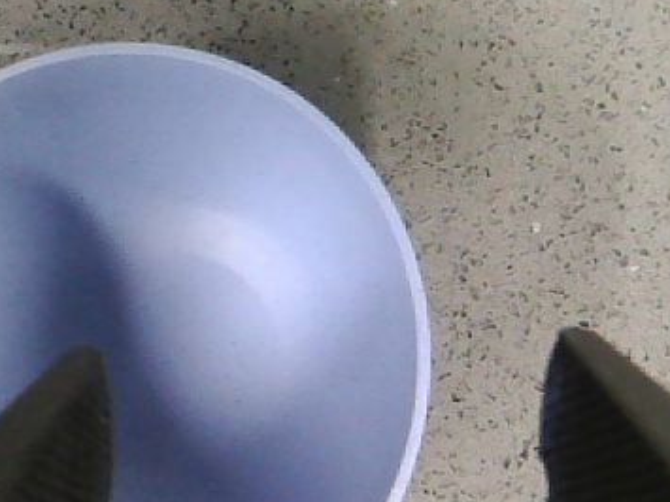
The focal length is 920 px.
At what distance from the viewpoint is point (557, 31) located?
299 mm

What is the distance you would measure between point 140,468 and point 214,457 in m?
0.02

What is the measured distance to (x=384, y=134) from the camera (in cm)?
29.6

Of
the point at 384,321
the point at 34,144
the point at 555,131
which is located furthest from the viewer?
the point at 555,131

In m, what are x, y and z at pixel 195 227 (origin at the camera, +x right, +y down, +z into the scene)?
(-0.043, -0.007, 0.282)

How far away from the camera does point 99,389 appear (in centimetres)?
10.7

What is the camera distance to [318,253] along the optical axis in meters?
0.26

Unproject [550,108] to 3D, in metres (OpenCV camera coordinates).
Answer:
(0.069, -0.046, 0.295)

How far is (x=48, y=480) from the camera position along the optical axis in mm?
92

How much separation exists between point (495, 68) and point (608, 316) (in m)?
0.09

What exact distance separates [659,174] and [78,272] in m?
0.18

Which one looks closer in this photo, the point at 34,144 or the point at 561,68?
the point at 34,144

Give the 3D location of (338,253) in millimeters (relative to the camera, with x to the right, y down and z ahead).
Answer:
(1, 1, 250)

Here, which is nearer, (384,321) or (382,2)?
(384,321)

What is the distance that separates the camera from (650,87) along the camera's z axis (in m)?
0.29

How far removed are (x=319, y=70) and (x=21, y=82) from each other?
0.334ft

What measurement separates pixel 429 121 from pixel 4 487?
22.9cm

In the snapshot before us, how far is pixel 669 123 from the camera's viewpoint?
292 mm

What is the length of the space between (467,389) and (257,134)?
0.10m

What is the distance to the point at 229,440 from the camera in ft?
0.89

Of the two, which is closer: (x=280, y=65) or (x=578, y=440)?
(x=578, y=440)

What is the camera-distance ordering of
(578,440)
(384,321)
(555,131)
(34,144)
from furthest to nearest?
1. (555,131)
2. (34,144)
3. (384,321)
4. (578,440)

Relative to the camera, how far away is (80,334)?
0.28 m
